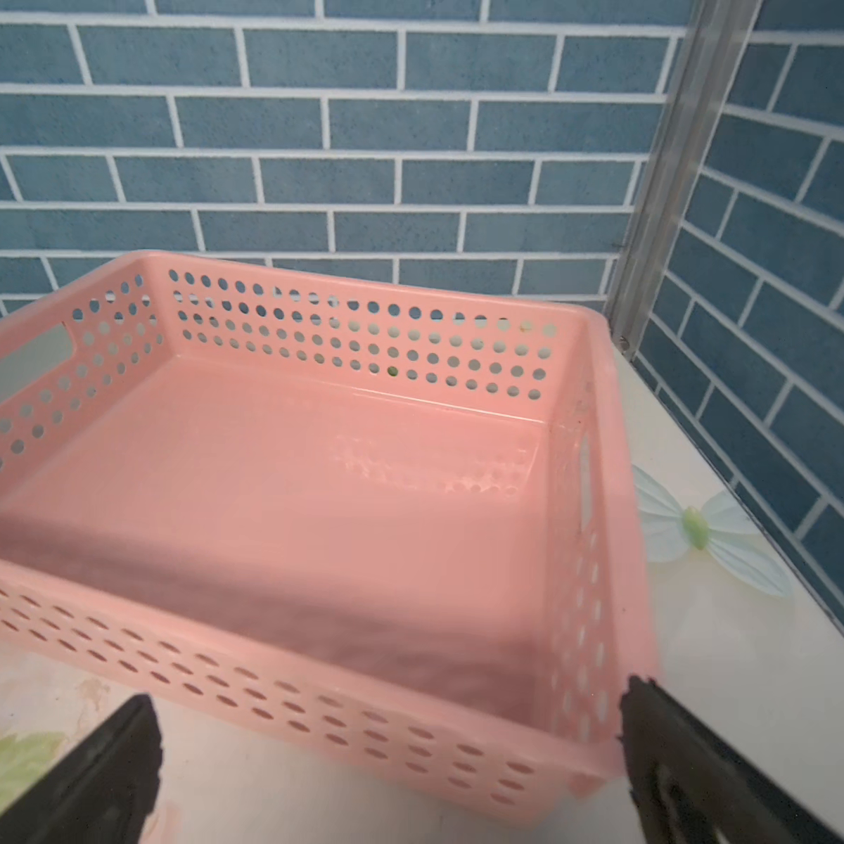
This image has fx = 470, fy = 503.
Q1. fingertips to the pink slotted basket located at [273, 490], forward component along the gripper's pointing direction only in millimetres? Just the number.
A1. 185

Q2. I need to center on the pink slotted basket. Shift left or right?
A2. left

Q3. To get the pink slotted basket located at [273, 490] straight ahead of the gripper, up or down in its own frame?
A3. down

